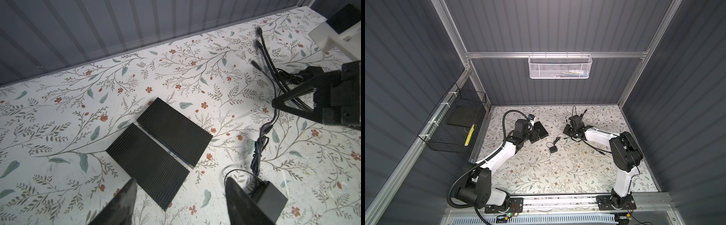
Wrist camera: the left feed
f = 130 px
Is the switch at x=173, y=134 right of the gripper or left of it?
left
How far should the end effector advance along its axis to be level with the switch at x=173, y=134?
Around 13.6 cm to go.
